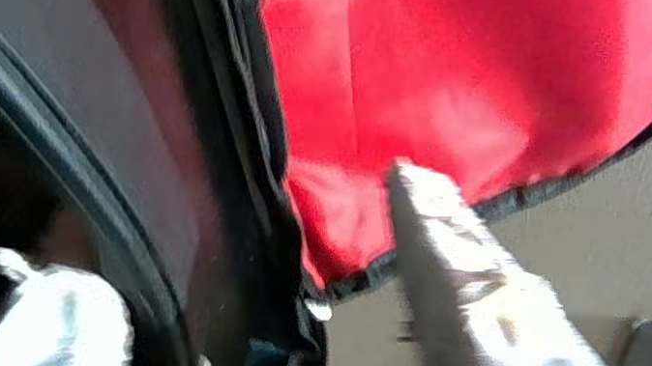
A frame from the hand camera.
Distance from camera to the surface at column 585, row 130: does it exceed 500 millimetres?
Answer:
no
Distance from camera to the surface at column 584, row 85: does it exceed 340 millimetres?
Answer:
no
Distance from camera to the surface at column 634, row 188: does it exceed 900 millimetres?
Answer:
no
